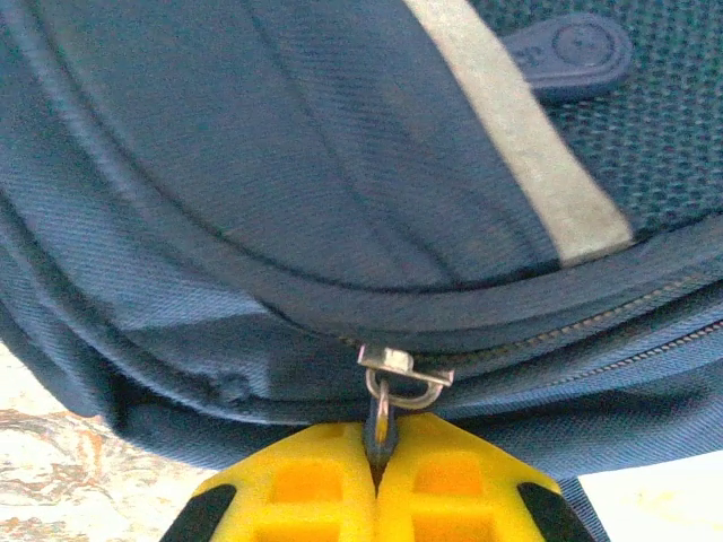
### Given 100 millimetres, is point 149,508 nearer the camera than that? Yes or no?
No

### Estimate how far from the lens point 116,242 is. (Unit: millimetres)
79 millimetres

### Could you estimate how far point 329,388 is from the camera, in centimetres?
8.6 centimetres

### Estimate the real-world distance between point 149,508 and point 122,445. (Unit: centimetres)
3.1 centimetres

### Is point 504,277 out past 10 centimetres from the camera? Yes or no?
No

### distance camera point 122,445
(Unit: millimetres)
200 millimetres

